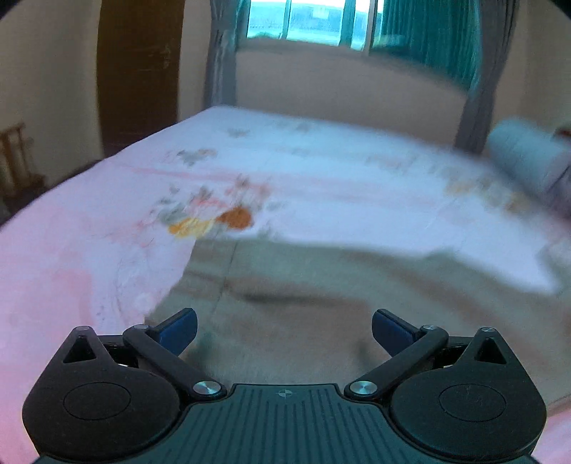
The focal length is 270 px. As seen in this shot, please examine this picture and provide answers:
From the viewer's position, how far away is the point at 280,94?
4.699 ft

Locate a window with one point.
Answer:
(303, 21)

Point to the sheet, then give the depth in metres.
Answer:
(321, 178), 0.505 metres

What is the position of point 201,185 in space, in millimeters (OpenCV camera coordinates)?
(-147, -106, 438)

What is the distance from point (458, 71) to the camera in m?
1.244

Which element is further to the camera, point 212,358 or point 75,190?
point 75,190

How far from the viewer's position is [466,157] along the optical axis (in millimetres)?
1064

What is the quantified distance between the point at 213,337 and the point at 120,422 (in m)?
0.146

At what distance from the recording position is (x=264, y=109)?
58.69 inches

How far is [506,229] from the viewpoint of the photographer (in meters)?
0.436

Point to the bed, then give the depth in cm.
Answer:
(89,250), 26.6 cm

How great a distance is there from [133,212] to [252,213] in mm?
179

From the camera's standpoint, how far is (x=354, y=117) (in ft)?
4.788

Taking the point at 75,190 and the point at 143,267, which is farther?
the point at 75,190

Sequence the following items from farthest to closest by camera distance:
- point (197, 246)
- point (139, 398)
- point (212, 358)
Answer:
point (197, 246), point (212, 358), point (139, 398)

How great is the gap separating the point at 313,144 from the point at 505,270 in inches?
23.37

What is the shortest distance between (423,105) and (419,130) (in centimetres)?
16.8

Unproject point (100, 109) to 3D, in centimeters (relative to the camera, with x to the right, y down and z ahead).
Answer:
(-145.8, -108.1, 151.4)

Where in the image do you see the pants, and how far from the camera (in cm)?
(321, 285), 24.2 cm

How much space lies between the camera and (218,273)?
0.215 m

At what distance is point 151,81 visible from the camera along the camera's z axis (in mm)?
1397
